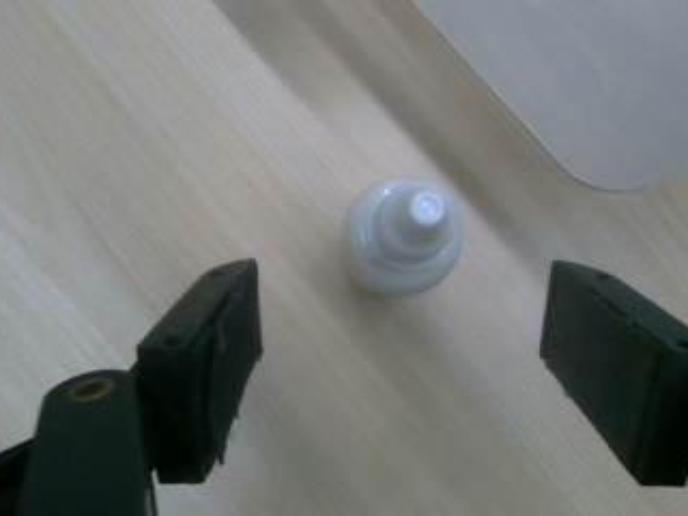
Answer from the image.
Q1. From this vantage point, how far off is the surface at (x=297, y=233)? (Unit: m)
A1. The depth is 0.168 m.

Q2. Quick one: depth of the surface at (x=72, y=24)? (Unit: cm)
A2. Close to 17.4 cm.

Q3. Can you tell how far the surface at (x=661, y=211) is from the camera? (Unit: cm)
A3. That's 16.8 cm.

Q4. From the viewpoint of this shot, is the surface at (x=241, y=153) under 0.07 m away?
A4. no

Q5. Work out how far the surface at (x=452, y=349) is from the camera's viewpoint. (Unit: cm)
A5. Somewhere near 16.5 cm.

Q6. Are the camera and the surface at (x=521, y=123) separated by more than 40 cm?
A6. no

